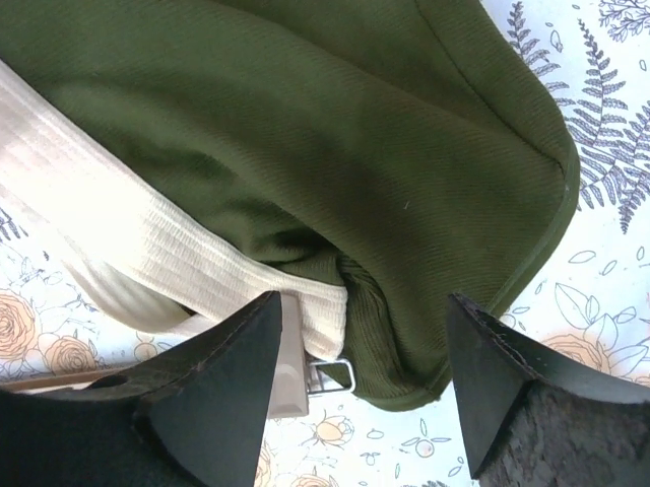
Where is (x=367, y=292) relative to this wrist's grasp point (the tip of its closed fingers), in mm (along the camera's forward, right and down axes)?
(46, 6, 3)

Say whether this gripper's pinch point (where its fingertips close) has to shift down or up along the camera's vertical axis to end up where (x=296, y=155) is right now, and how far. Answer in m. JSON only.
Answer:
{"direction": "up", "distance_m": 0.057}

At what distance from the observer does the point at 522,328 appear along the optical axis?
0.202 meters

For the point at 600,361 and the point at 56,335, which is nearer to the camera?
the point at 600,361

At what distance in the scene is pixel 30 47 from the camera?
0.194 m

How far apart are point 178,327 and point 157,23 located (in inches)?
5.20

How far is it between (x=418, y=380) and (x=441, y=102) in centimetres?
12.6

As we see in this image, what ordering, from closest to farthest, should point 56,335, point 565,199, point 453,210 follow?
1. point 565,199
2. point 453,210
3. point 56,335

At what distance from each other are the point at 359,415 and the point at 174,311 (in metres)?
0.103

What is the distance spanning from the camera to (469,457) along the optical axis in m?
0.110

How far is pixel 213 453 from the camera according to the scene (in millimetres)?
85

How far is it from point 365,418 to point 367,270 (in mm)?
81

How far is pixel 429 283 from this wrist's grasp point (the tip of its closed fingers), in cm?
5.9

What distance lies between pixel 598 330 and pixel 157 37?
0.235 m

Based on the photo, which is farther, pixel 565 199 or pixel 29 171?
pixel 29 171

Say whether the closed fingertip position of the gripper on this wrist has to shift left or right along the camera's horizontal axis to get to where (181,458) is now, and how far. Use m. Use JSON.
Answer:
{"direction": "left", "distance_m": 0.035}

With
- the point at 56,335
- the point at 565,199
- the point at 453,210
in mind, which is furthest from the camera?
the point at 56,335

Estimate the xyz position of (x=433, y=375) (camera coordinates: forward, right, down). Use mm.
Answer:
(200, 51, 62)

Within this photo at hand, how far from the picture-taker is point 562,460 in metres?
0.057

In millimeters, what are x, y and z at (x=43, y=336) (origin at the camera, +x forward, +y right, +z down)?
(246, -149, 50)

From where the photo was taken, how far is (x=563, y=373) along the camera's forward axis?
0.074 m

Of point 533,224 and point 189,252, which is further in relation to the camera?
point 189,252

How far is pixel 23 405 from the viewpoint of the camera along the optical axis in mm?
44

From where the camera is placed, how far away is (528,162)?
0.557 feet

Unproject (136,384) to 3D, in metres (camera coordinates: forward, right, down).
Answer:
(0.075, -0.031, 0.023)

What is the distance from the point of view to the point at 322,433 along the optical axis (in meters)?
0.224

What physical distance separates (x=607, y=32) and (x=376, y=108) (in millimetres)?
109
